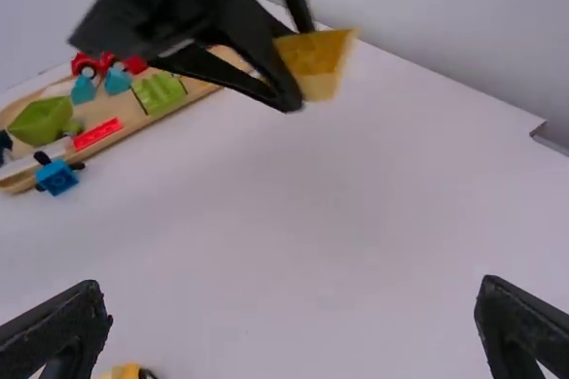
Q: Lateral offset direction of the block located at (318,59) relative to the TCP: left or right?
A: Right, judging by the image.
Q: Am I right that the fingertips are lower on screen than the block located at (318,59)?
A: Yes.
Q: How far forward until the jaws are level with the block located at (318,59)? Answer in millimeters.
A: The block located at (318,59): 117 millimeters.
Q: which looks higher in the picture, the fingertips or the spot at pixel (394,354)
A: The fingertips are higher in the picture.
